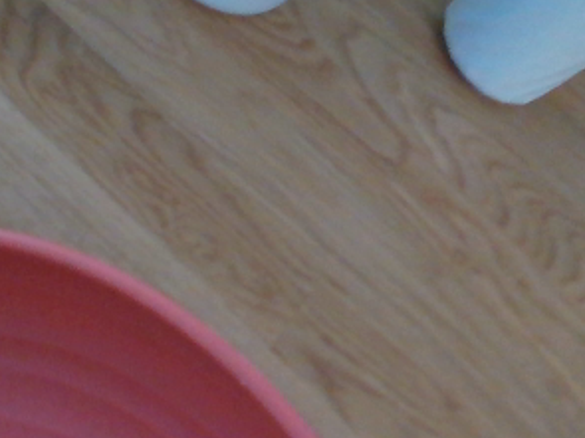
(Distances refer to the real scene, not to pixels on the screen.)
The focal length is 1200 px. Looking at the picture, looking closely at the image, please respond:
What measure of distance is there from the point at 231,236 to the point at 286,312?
3.6 cm

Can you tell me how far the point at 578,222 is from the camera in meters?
0.571

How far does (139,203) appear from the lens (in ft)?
1.450

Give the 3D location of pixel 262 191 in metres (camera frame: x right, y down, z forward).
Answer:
(-0.012, -0.011, 0.477)

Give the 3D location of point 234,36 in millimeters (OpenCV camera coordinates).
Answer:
(-24, -76, 507)

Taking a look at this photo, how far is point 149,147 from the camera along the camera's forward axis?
45.7 centimetres

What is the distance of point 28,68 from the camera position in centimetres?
44.2

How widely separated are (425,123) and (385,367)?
0.415ft

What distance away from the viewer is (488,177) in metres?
0.552

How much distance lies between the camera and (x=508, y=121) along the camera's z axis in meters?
0.577

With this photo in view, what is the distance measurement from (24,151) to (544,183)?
0.840ft

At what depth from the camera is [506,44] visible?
53.8 cm

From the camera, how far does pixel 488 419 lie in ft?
1.604

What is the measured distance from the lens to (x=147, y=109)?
0.464 meters

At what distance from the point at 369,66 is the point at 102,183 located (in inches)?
6.20

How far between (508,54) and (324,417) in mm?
191

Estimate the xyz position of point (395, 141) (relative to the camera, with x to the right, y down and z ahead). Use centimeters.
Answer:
(4.4, -3.3, 53.1)

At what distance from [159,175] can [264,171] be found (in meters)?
0.049
